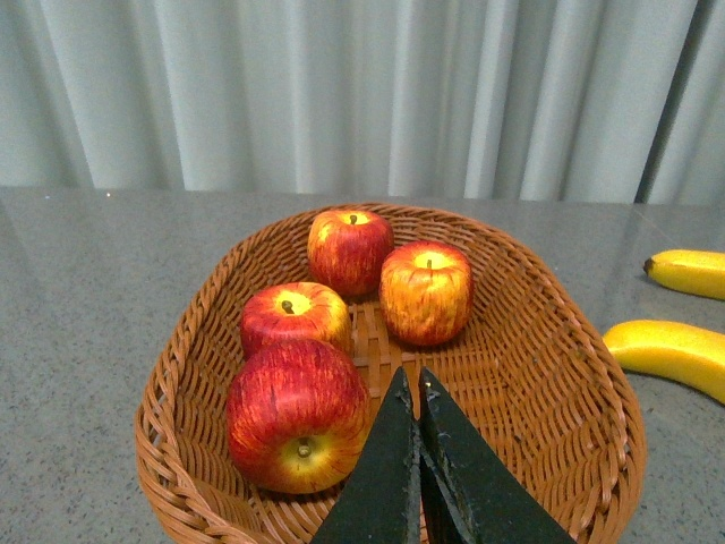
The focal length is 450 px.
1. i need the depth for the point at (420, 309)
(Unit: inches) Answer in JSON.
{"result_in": 11.8}
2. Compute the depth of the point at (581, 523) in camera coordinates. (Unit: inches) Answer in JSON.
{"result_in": 6.9}
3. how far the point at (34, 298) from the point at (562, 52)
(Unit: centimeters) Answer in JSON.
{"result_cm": 64.4}
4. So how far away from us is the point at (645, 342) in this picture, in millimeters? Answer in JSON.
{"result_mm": 316}
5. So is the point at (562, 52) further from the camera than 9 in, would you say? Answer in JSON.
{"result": true}
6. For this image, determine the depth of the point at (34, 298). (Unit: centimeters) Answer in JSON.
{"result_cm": 40.7}
